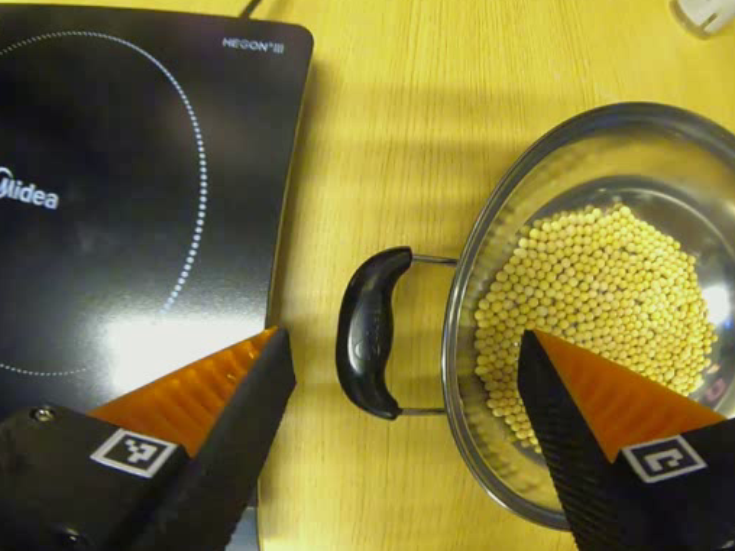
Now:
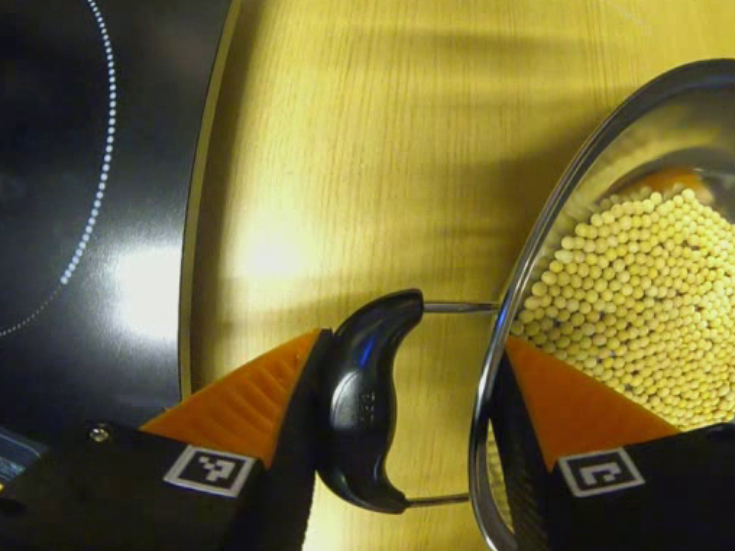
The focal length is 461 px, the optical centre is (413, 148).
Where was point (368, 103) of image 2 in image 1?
[406, 185]
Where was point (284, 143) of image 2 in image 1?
[337, 219]
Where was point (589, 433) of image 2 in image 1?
on the gripper
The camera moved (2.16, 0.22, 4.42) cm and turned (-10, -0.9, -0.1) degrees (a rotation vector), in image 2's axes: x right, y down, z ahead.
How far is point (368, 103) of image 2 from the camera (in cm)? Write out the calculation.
In image 1: (406, 185)
Lens distortion: small
Corrected for the turn = (406, 185) rotated by (10, 0.9, 0.1) degrees = (413, 104)
Disparity in x = 413 − 368 = 45 px
Pixels from centre = 413 − 413 = 0 px
Depth = (focal length × move right − pixels from centre × move ahead) / disparity = (461 × 2.16 − 0 × 4.42) / 45 = (995.76 − 0) / 45 = 995.76 / 45 = 22.1 cm
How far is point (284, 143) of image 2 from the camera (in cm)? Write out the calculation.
In image 1: (337, 219)
Lens distortion: too large to triangulate
Depth ≈ 20.4 cm
